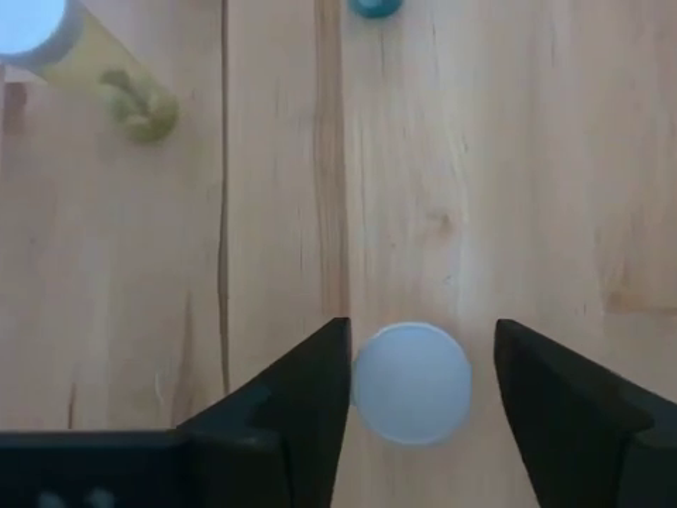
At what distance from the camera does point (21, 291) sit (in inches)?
6.98

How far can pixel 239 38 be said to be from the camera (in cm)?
18.0

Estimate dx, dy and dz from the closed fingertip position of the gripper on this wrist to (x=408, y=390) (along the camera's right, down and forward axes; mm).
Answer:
(-5, 11, -5)

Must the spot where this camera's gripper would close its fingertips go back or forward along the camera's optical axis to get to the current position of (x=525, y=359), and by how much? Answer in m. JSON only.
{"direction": "back", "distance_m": 0.024}

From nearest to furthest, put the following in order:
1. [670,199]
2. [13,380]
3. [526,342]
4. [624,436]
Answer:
[624,436], [526,342], [670,199], [13,380]

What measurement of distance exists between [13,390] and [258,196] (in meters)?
0.111

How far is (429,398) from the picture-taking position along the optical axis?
10.3cm

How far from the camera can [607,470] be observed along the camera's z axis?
0.059 m

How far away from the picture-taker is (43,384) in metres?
0.172

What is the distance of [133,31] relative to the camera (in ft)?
0.610

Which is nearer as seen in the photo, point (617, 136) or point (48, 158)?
point (617, 136)

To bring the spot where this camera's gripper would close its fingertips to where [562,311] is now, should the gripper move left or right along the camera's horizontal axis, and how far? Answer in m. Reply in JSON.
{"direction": "right", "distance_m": 0.057}

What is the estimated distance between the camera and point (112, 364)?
16.9 cm

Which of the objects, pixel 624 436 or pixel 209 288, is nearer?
pixel 624 436

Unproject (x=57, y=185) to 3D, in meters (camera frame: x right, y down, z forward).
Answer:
(-0.105, -0.026, 0.181)

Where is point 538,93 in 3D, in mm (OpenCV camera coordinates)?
(74, -59, 163)

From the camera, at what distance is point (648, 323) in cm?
14.7

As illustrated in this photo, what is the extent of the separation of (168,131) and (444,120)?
103 millimetres

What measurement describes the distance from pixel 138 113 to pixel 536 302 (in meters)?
0.154

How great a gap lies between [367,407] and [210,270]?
0.089m

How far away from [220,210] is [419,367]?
0.332 ft

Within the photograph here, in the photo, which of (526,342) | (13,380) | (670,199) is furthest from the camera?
(13,380)

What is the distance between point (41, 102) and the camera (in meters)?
0.187

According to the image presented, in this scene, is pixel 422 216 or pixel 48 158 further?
pixel 48 158

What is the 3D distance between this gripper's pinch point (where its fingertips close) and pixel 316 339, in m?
0.029

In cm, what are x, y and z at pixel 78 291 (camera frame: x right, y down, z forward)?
(-9.4, 1.4, 17.5)

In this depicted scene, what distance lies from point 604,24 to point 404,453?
0.173 meters
